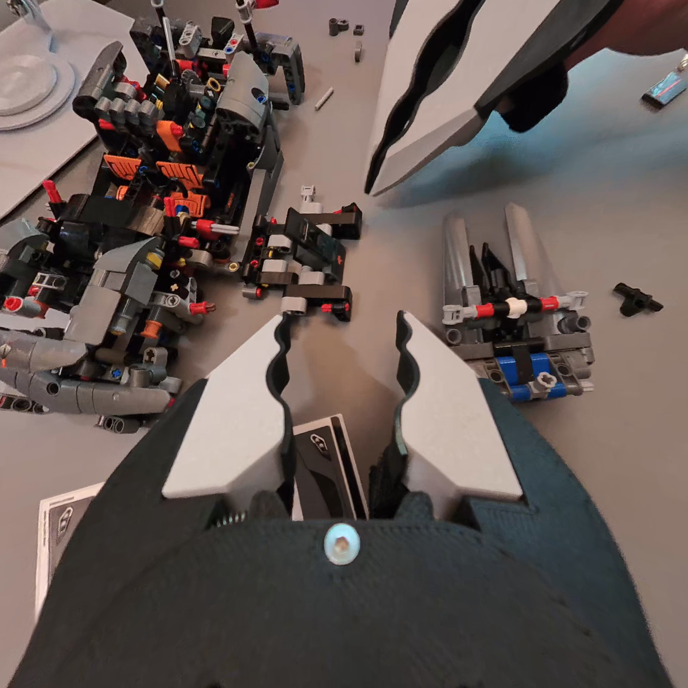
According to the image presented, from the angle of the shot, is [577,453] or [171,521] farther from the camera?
[577,453]

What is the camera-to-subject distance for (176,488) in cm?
6.1

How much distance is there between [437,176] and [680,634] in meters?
0.264

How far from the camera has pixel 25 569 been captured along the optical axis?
14.0 cm

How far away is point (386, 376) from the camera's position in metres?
0.161

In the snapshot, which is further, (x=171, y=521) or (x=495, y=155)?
(x=495, y=155)

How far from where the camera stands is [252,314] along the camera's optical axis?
6.88 inches

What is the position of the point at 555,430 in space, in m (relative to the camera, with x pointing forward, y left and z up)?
(0.149, -0.109, -0.045)

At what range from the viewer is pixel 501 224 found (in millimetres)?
186

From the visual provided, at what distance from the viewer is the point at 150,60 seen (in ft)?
0.710

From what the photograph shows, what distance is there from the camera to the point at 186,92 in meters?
0.182

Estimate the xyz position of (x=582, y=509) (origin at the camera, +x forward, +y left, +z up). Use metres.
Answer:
(0.058, -0.048, -0.033)

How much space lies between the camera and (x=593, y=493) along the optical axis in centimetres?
14.0

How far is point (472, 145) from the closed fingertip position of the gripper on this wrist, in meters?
0.164

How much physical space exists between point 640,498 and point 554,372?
73 millimetres

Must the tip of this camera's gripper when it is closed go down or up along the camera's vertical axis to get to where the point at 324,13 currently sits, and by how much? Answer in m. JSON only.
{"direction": "up", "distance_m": 0.274}

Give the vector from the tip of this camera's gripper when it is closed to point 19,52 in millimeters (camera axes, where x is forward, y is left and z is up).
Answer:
(92, 273, 230)

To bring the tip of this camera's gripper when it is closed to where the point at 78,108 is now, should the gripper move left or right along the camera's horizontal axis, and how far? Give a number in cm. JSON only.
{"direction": "left", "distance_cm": 16.1}

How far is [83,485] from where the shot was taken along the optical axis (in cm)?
15.0

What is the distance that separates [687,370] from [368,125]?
250mm

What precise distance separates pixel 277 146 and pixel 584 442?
253mm

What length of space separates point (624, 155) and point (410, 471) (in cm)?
27.0

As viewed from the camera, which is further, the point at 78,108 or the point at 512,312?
the point at 78,108

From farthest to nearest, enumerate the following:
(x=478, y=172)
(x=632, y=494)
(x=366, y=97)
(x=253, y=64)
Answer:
1. (x=366, y=97)
2. (x=478, y=172)
3. (x=253, y=64)
4. (x=632, y=494)

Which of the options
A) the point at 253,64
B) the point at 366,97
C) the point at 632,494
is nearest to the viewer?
the point at 632,494

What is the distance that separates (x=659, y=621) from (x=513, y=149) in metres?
0.269

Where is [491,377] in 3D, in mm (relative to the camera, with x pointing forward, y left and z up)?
(142, -73, -17)
